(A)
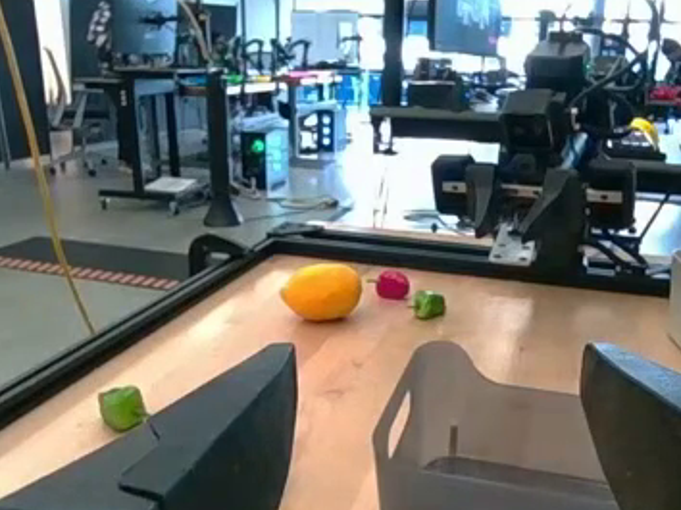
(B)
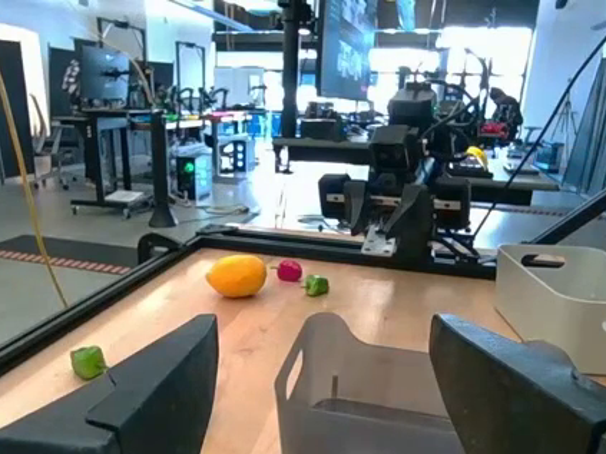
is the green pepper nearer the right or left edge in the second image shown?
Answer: left
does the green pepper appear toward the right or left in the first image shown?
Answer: left
